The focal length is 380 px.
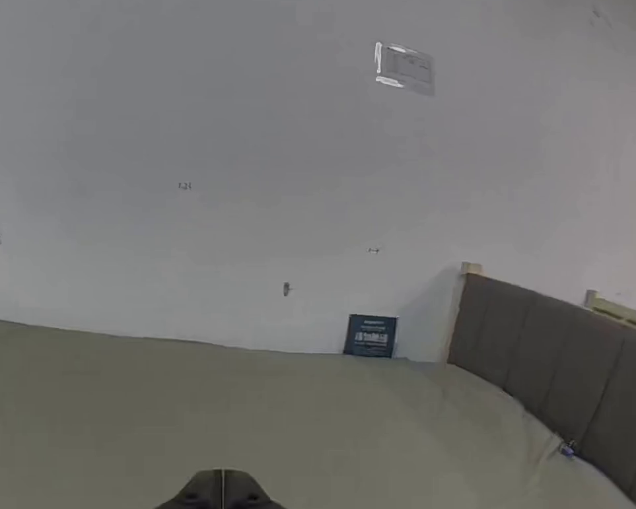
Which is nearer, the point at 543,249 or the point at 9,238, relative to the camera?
the point at 9,238

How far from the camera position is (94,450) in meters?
0.446

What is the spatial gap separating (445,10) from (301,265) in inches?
44.38

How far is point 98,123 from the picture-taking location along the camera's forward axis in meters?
0.975

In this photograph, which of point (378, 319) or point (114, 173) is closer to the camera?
point (114, 173)

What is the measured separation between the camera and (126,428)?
0.533 metres

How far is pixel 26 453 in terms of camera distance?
1.247 feet

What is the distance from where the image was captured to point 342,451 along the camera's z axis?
60.7 cm

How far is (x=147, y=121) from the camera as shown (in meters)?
1.015

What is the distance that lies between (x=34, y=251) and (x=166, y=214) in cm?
46.2

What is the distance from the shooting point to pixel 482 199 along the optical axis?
1324 millimetres

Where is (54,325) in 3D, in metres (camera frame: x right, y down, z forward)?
(-0.844, 0.212, 0.986)

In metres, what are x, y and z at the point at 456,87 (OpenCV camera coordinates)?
(0.523, -0.608, 1.261)

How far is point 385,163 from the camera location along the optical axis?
121.6cm

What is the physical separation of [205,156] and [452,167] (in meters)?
0.830

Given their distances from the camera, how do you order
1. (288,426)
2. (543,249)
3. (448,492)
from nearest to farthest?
1. (448,492)
2. (288,426)
3. (543,249)

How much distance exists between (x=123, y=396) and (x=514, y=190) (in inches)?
57.74

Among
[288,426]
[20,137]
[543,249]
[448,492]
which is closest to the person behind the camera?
[448,492]

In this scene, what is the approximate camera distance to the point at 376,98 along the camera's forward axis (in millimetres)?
1189

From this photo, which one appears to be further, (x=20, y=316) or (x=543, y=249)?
(x=543, y=249)

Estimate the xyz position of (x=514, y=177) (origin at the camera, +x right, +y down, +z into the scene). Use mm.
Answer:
(773, -313, 1356)

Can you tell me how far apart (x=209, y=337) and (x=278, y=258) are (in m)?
0.330

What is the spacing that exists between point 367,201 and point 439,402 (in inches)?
25.46
